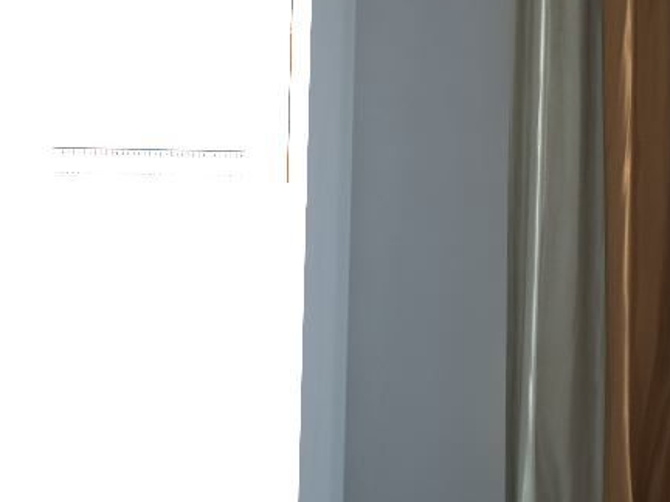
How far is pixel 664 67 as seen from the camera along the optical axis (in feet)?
9.48

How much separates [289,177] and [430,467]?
2.47 metres

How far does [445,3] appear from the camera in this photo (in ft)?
9.79

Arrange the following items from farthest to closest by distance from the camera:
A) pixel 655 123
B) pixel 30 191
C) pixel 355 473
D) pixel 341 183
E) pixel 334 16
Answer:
pixel 30 191 → pixel 355 473 → pixel 655 123 → pixel 341 183 → pixel 334 16

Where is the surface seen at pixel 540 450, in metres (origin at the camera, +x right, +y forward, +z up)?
(0.45, 3.01, -0.43)

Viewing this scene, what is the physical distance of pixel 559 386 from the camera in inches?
117

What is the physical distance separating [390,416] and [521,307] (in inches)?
14.8

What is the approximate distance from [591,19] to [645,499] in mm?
1051

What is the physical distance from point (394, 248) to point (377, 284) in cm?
9

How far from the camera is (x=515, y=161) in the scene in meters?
2.96

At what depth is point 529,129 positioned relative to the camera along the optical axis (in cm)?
295

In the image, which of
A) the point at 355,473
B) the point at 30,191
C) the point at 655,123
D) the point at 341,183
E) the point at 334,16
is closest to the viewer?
the point at 334,16

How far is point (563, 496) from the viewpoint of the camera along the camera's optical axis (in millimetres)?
3014

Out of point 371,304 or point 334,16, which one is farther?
point 371,304

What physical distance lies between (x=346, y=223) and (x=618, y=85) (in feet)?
2.13

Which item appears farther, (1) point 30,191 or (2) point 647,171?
(1) point 30,191

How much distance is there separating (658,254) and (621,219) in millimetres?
133

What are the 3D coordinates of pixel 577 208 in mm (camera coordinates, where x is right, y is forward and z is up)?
(522, 2941, 89)

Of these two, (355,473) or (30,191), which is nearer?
(355,473)

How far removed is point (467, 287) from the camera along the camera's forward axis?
3047 mm

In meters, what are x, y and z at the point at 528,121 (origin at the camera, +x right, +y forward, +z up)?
(0.42, 2.96, 0.28)

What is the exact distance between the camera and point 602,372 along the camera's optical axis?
3.01 metres

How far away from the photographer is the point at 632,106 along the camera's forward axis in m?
2.87
